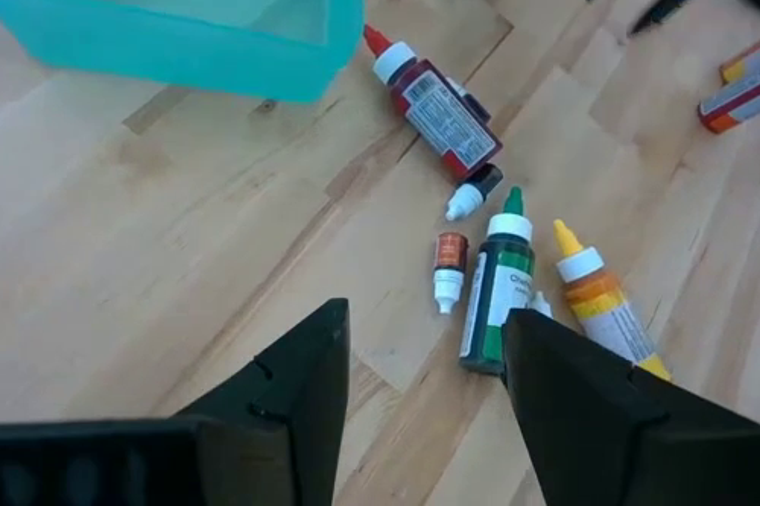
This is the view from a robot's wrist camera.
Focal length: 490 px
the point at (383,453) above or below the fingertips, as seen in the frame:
Below.
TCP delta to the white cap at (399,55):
Left: 0 cm, up: 6 cm, forward: 24 cm.
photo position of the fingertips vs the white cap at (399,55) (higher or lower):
Lower.
